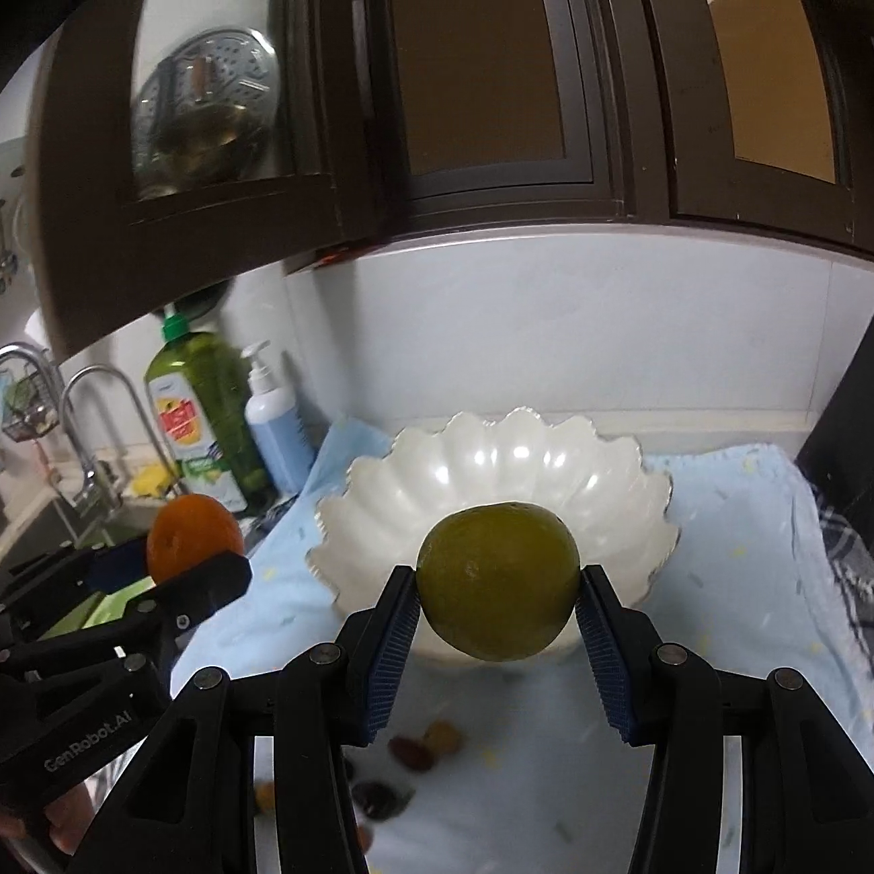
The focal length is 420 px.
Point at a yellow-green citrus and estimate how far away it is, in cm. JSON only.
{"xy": [498, 579], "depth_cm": 10.0}
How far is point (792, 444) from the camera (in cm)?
40.4
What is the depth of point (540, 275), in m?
0.358
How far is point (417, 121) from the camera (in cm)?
39.0
